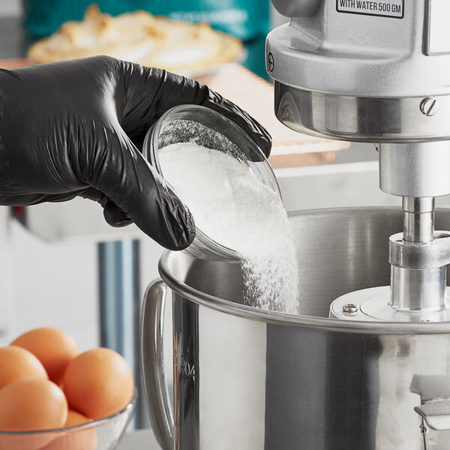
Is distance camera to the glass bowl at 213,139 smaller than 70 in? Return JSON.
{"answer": true}
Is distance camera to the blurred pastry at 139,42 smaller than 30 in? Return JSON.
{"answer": false}
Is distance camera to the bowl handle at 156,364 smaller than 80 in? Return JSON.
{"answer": true}
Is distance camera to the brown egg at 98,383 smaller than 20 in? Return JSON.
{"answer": false}
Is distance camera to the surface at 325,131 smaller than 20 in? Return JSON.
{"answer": false}
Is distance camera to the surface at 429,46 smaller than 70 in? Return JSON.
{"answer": true}
